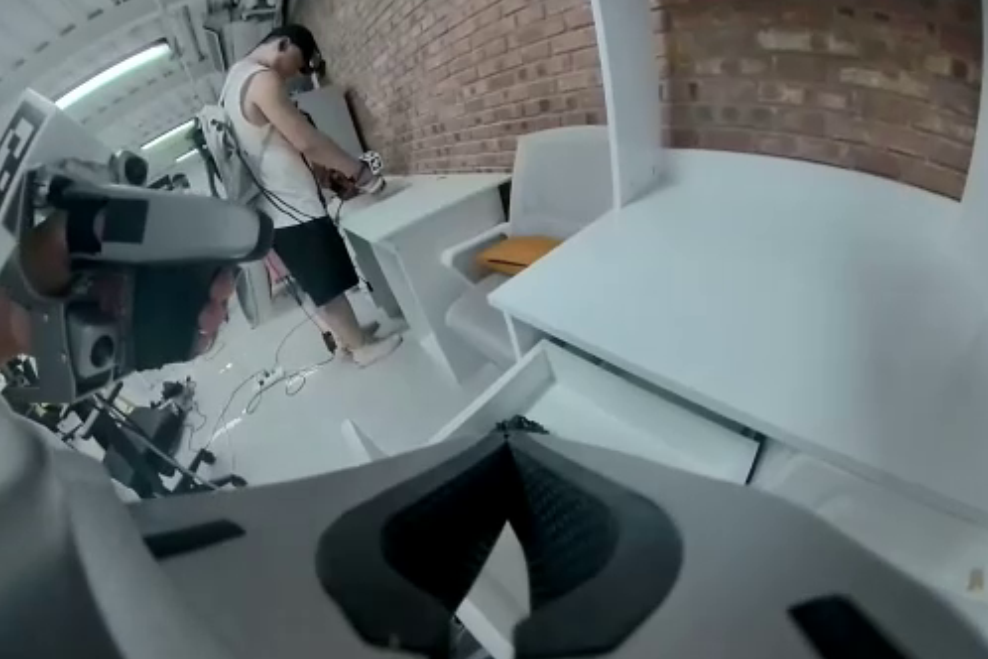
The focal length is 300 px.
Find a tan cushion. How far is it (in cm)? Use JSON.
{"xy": [514, 255], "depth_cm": 96.9}
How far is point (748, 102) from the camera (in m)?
0.475
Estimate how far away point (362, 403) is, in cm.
130.5
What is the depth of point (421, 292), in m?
1.009
